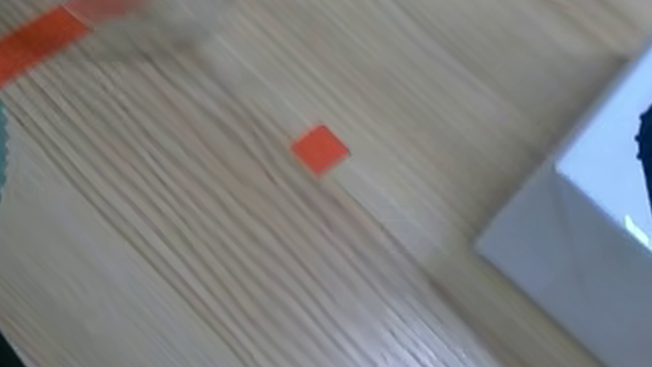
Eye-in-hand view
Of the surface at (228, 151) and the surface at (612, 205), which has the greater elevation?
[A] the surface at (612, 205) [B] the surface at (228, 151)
A

